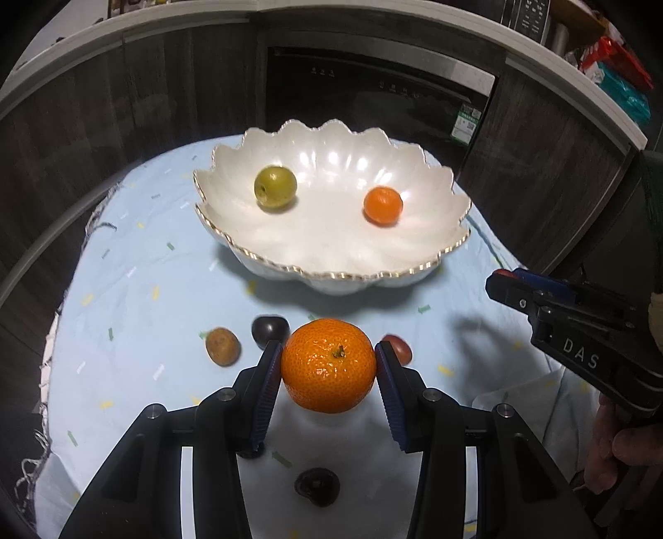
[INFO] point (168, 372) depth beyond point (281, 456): 0.9 inches
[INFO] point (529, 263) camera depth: 19.1 inches
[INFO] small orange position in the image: (383, 205)
